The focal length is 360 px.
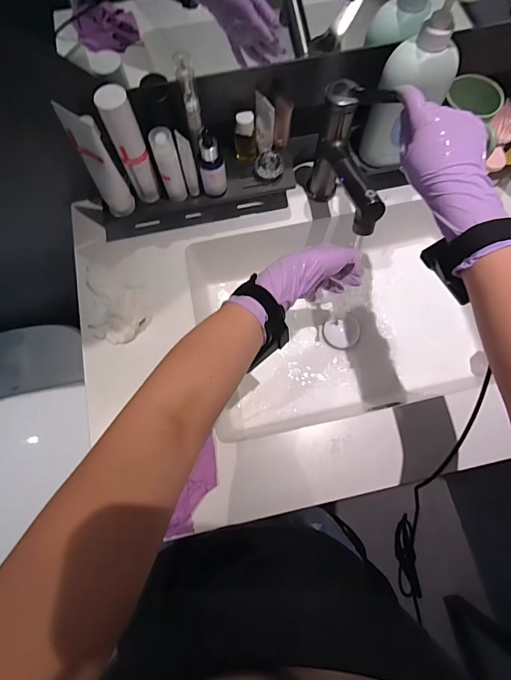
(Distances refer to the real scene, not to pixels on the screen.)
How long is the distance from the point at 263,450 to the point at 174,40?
0.846 metres

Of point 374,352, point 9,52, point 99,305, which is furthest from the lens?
point 9,52

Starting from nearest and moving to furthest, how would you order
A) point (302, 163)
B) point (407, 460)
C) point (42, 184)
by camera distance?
1. point (407, 460)
2. point (302, 163)
3. point (42, 184)

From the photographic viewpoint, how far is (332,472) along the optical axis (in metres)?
0.490

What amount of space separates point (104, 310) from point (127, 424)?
342 mm

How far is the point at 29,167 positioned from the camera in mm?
1245

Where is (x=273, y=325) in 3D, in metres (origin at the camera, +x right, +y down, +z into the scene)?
(0.019, -0.015, 0.370)

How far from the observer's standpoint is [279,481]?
49.0 centimetres

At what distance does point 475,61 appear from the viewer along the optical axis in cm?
61.3

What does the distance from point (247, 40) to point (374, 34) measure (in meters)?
0.256

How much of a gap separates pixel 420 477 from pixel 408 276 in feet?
1.337

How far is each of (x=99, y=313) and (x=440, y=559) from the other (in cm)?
136.6

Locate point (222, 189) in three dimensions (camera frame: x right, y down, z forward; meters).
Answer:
(-0.050, -0.227, 0.541)

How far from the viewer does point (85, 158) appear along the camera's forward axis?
45.7cm

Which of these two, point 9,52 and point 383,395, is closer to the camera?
point 383,395

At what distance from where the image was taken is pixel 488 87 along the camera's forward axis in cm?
52.3

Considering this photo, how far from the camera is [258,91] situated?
50.6 centimetres

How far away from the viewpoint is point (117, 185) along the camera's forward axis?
500mm

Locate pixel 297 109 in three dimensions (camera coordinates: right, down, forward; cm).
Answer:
(7.3, -40.5, 63.2)

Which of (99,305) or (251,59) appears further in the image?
(251,59)

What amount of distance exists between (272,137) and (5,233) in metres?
1.145

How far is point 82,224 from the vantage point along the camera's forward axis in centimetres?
60.3
